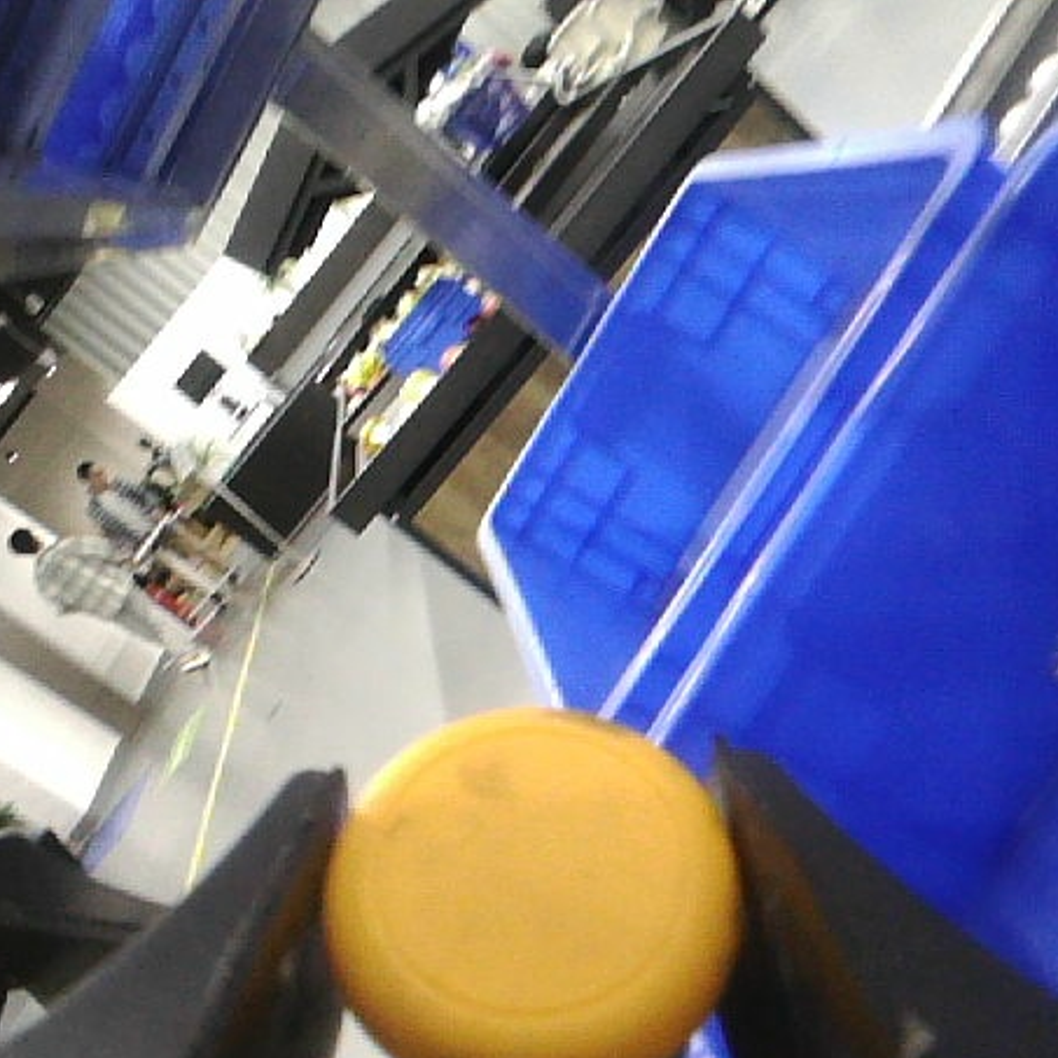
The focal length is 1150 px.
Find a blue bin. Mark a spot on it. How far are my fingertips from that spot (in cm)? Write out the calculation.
Where the fingertips would meet: pixel (536, 847), depth ≈ 11.7 cm
Blue bin: pixel (797, 255), depth ≈ 88.1 cm
Ahead = object depth - fingertip depth = 88.1 - 11.7 = 76.4 cm
Right of the fingertips ≈ 21.9 cm
Down from the fingertips ≈ -24.2 cm
Straight-line distance = √(ahead² + right² + down²) = √(76.4² + 21.9² + (-24.2)²) = 83.1 cm
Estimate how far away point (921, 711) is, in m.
0.467
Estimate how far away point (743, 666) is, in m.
0.452
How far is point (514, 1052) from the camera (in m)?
0.090
